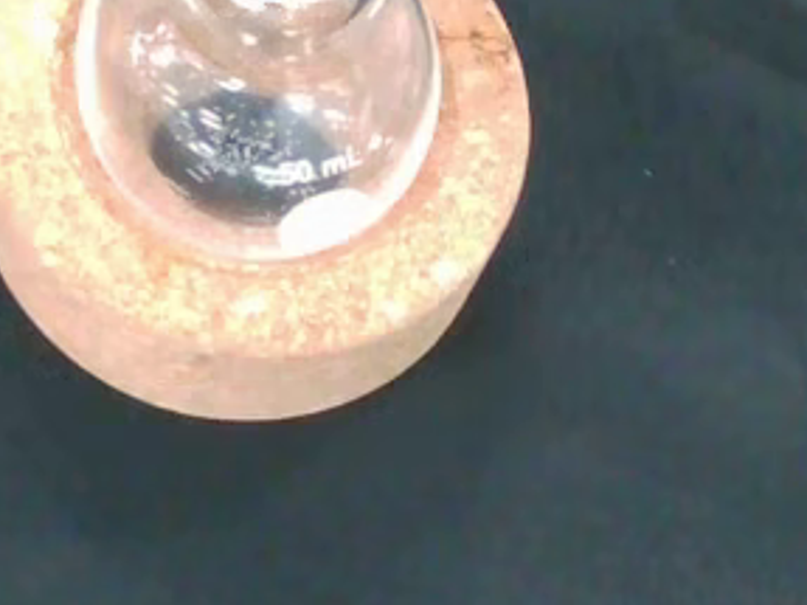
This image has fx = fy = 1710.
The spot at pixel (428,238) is 3 cm above the table.
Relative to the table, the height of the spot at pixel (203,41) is 5 cm.
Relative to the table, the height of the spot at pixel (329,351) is 3 cm.
